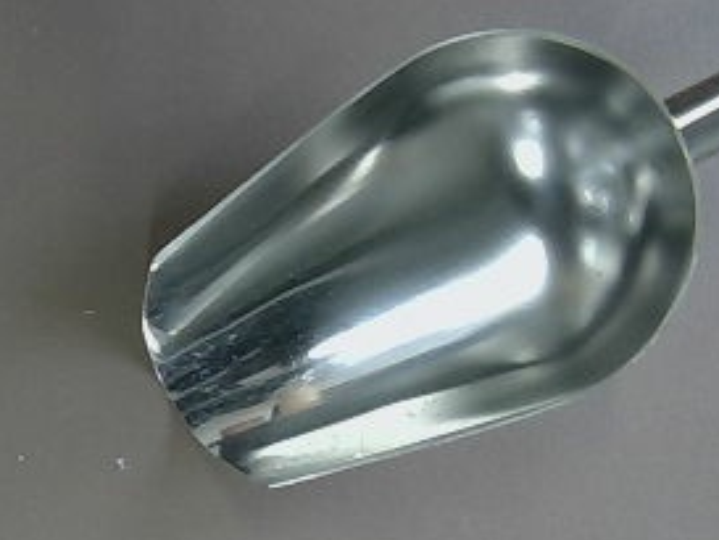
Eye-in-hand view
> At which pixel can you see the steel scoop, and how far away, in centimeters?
430,267, 32.0 centimetres
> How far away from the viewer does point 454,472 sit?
Roughly 34.8 centimetres.
